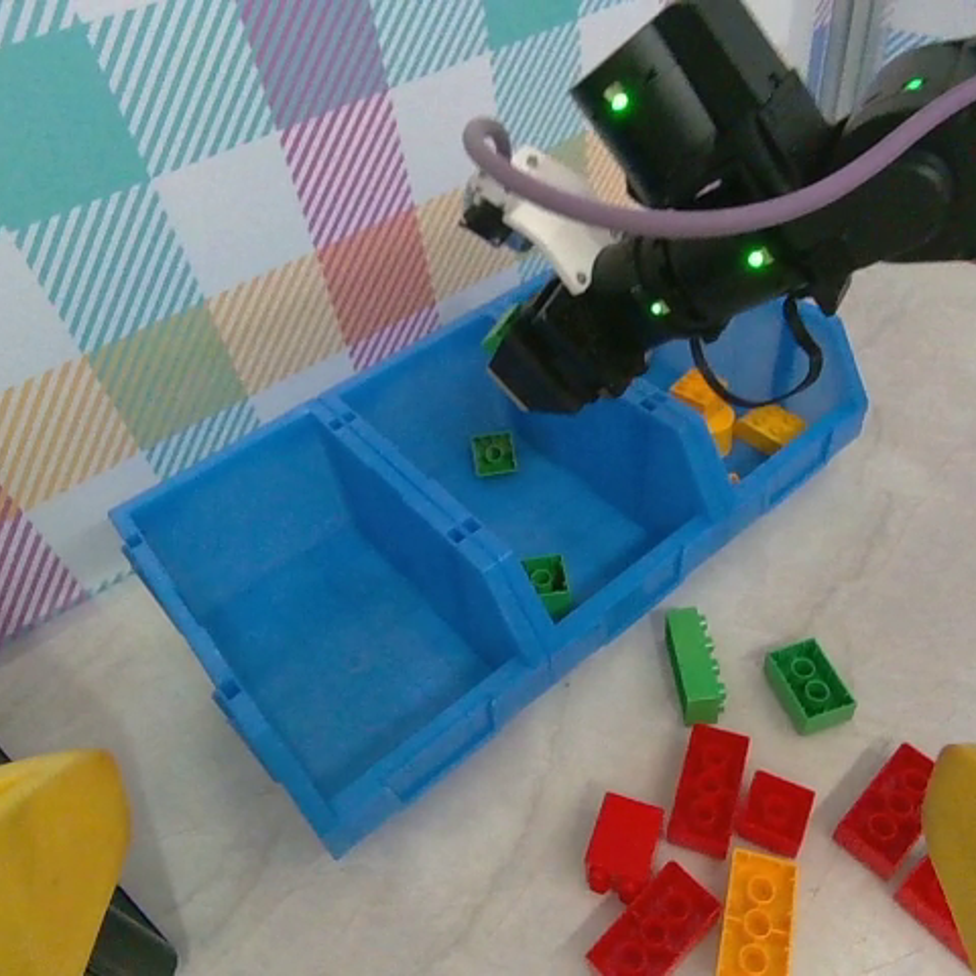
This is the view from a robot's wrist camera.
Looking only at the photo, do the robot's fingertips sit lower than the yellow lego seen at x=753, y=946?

No.

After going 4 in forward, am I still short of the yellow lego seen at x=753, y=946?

Yes

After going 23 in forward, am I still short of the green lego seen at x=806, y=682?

No

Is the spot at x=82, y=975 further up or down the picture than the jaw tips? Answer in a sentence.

In the picture, the spot at x=82, y=975 appears further down.

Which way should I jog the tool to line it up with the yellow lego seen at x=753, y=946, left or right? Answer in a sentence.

Measured against the claw, the yellow lego seen at x=753, y=946 lies right.

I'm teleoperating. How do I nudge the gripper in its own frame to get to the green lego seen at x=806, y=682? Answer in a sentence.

In the end effector's frame, the offset from the fingertips to the green lego seen at x=806, y=682 is 0.169 m to the right, 0.232 m down and 0.300 m forward.

